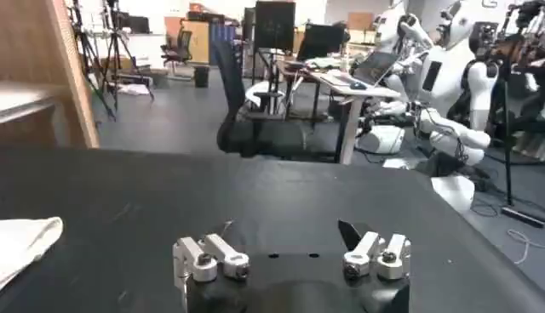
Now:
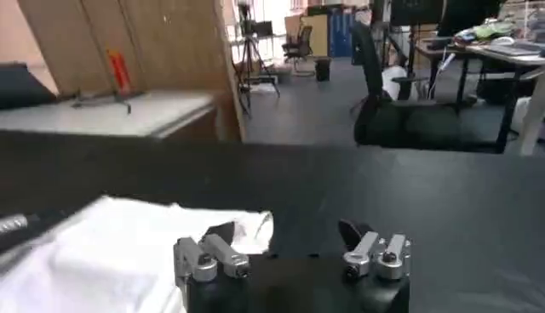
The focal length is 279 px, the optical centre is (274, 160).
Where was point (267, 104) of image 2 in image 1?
[139, 106]
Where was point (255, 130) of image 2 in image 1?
[121, 133]
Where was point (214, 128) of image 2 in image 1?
[50, 126]
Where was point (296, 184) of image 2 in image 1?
[108, 186]
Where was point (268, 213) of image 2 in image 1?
[59, 214]
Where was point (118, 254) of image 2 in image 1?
out of view
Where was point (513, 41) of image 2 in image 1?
[340, 73]
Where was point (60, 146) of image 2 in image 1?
out of view
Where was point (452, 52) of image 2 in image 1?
[302, 75]
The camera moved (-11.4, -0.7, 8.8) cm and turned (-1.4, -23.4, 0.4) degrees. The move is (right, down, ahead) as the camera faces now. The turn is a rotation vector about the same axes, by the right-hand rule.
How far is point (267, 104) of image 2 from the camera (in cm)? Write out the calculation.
Match in image 1: (139, 106)
Lens distortion: small
Corrected for the turn = (139, 106) rotated by (1.4, 23.4, -0.4) degrees = (262, 105)
Parallax in x = 262 − 267 = -5 px, too small to triangulate
Depth by eye ≈ 410.0 cm
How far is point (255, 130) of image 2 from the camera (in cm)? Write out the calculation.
Match in image 1: (121, 133)
Lens distortion: small
Corrected for the turn = (121, 133) rotated by (1.4, 23.4, -0.4) degrees = (248, 130)
Parallax in x = 248 − 255 = -7 px, too small to triangulate
Depth by eye ≈ 319.2 cm
